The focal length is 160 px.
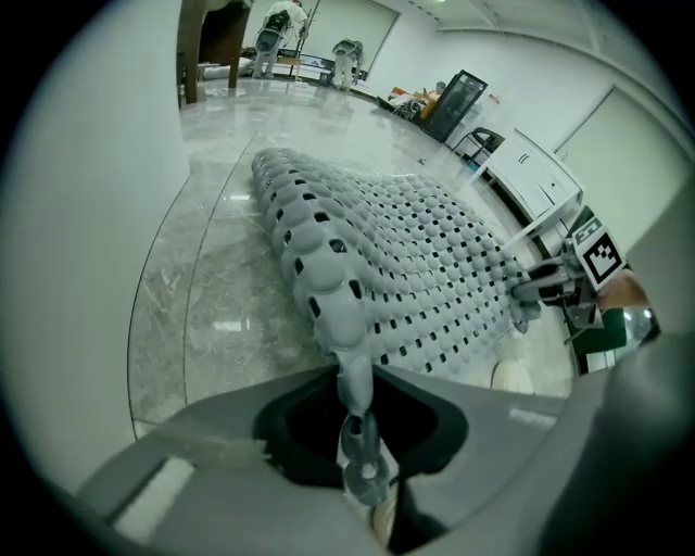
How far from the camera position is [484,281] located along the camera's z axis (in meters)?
0.177

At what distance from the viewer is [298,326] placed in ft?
0.445

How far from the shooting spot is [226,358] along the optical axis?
10.3 cm

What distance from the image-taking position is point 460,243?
0.621 feet

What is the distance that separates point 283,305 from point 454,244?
214 millimetres

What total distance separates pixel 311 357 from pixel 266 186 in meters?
0.152

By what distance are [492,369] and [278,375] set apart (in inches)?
11.76

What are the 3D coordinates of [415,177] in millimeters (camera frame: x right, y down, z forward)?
(107, -168, 231)

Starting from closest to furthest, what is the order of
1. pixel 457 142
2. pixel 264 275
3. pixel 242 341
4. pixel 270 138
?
pixel 242 341 < pixel 264 275 < pixel 270 138 < pixel 457 142

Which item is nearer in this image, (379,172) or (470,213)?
(470,213)

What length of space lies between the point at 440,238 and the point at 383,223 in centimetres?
8.1

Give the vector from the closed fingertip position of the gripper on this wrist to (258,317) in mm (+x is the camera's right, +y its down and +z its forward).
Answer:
(-86, -21, 17)

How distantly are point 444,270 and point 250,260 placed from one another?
21.5 centimetres

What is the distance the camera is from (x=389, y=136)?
611 mm

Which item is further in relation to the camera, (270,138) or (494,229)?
(494,229)

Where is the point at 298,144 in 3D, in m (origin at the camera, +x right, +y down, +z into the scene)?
(-0.115, -0.297, 0.289)

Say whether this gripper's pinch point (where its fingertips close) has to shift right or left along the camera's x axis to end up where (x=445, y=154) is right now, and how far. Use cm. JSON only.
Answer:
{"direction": "right", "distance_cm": 80.3}

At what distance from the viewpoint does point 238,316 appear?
0.397 feet

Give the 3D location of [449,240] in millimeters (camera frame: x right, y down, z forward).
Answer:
(129, -51, 191)

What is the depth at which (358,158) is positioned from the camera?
34.2 cm

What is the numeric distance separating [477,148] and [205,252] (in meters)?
2.972

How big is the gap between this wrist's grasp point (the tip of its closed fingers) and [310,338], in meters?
0.050

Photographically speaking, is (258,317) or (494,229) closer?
(258,317)

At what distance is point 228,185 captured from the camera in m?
0.179

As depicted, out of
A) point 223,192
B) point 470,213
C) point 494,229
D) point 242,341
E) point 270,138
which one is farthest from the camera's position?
point 494,229

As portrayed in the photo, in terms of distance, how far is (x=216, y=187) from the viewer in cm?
17.1
